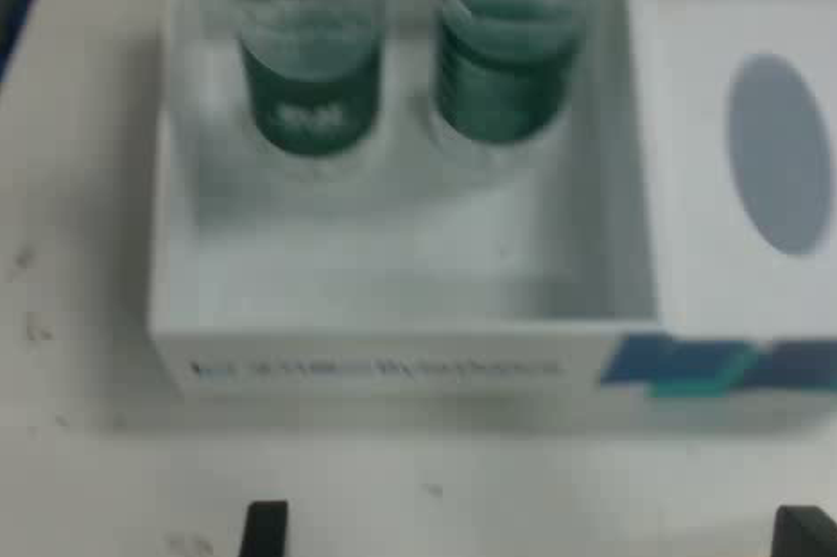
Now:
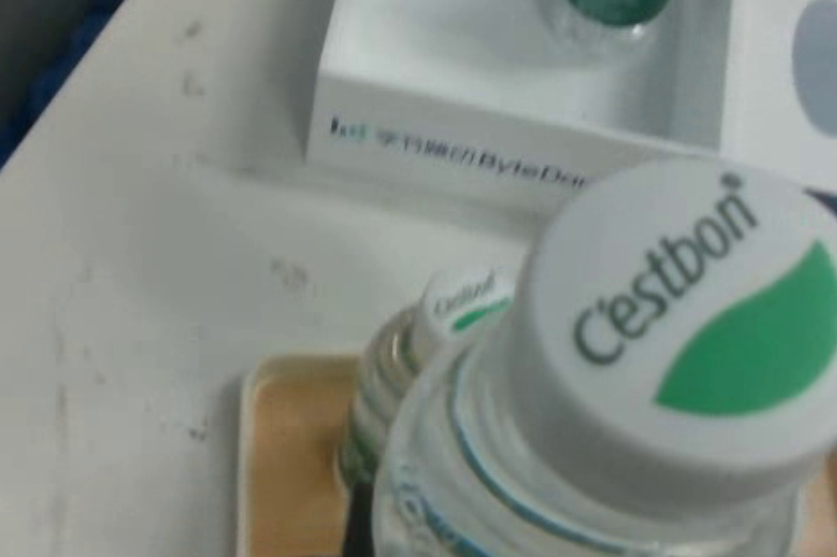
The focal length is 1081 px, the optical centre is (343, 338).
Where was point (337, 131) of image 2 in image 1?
[202, 372]
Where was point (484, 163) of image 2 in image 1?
[386, 370]
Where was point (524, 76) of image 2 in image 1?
[421, 215]
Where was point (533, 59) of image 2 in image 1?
[428, 191]
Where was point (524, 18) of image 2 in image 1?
[407, 141]
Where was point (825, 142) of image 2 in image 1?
[792, 265]
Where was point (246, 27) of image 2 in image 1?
[85, 238]
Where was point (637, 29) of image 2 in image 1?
[538, 134]
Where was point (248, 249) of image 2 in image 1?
[135, 527]
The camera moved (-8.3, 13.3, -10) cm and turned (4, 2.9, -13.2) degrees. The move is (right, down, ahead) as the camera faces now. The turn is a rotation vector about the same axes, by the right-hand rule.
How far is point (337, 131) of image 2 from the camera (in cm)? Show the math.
Match in image 1: (202, 372)
Lens distortion: small
Corrected for the turn = (202, 372) rotated by (-4, -2.9, 13.2) degrees = (133, 408)
Parallax in y = 408 - 131 = 277 px
Pixels from centre = 408 - 338 = 70 px
Depth = (focal length * move down - pixels from centre * move ahead) / parallax = (1081 * 13.3 - 70 * (-10)) / 277 = (14377.3 - (-700)) / 277 = 15077.3 / 277 = 54.4 cm
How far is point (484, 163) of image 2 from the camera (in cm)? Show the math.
Match in image 1: (386, 370)
Lens distortion: small
Corrected for the turn = (386, 370) rotated by (-4, -2.9, 13.2) degrees = (315, 448)
Parallax in y = 448 - 163 = 285 px
Pixels from centre = 448 - 338 = 110 px
Depth = (focal length * move down - pixels from centre * move ahead) / parallax = (1081 * 13.3 - 110 * (-10)) / 285 = (14377.3 - (-1100)) / 285 = 15477.3 / 285 = 54.3 cm
